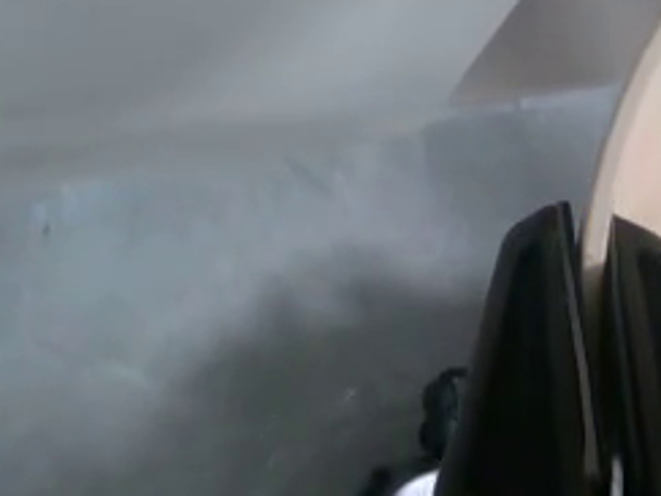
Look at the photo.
Q1. Estimate depth: the spot at pixel (190, 472). Measure in inches. Digits only.
A1. 29.7

Q2. Give me the depth of the spot at pixel (90, 416). Measure in inches. Digits only.
A2. 29.4

Q3. What depth would a depth sensor at the camera report for the spot at pixel (212, 391) in inches? Digits only.
A3. 29.9

Q4. Please tell me the depth of the spot at pixel (486, 180) as seen from the camera. Measure in inches. Digits only.
A4. 31.2

Q5. Checking: how far is the spot at pixel (318, 155) from my camera right now in inches? Digits only.
A5. 30.8

